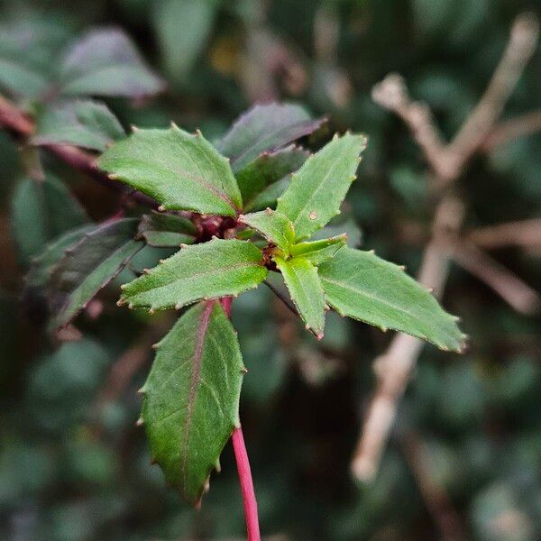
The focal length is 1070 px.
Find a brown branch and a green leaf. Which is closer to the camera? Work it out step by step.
Brown branch: pixel (442, 220), depth ≈ 45.2 cm
Green leaf: pixel (193, 397), depth ≈ 22.4 cm
Depths: 22.4 < 45.2
Closer to the camera: green leaf
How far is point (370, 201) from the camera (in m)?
0.431
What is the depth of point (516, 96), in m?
0.472
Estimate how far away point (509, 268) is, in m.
0.528
